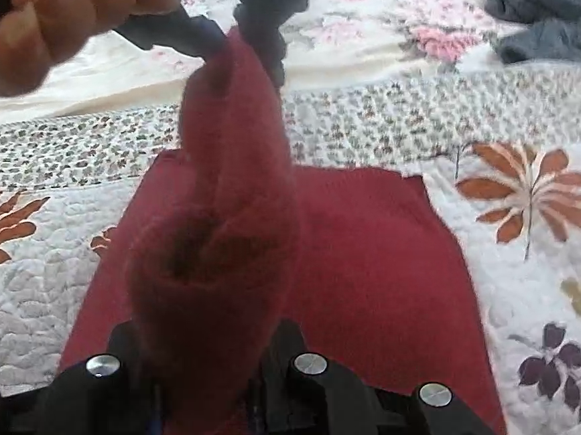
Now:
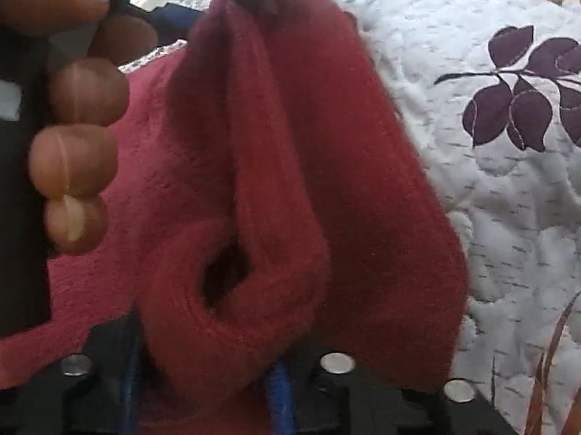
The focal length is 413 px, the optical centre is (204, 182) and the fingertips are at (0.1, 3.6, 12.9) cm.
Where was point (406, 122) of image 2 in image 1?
[487, 351]
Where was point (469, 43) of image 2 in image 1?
[532, 322]
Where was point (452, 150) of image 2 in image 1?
[508, 381]
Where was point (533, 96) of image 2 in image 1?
[554, 371]
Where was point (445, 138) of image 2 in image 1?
[507, 374]
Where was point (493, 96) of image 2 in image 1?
[537, 363]
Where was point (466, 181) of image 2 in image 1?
[510, 400]
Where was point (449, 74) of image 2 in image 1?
[517, 336]
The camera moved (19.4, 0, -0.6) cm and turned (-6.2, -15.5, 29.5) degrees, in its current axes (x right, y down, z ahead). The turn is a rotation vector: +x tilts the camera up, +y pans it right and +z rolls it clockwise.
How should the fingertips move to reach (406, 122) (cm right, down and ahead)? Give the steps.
Same point in image 1: (487, 351)
Lens distortion: too large to triangulate
Depth by eye: about 17.5 cm
Right of the camera: about 9.4 cm
Down from the camera: about -2.8 cm
Offset = (right, down, depth) - fingertips = (9.4, -2.8, 17.5) - (0.1, 3.6, 12.9) = (9.3, -6.4, 4.6) cm
If I closed now, would that point be between the fingertips? no
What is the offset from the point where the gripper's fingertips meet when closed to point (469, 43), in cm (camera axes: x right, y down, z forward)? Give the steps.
Same point in image 1: (532, 322)
Lens distortion: too large to triangulate
Depth by eye: about 16.5 cm
Right of the camera: about 13.1 cm
Down from the camera: about -6.8 cm
Offset = (right, down, depth) - fingertips = (13.1, -6.8, 16.5) - (0.1, 3.6, 12.9) = (13.0, -10.4, 3.6) cm
If I closed now, would that point be between the fingertips? no
